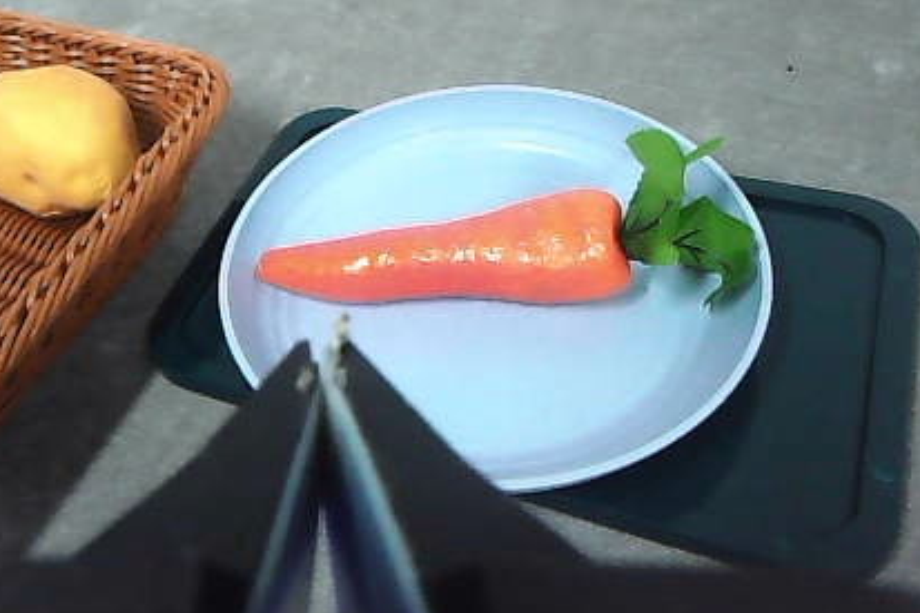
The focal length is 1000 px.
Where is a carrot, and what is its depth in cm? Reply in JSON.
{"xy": [551, 248], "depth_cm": 36.2}
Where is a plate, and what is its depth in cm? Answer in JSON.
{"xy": [555, 397], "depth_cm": 35.1}
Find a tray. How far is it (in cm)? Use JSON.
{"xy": [787, 478], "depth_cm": 32.2}
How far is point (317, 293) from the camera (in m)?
0.39
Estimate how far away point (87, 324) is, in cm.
42.0
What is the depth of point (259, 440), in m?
0.10
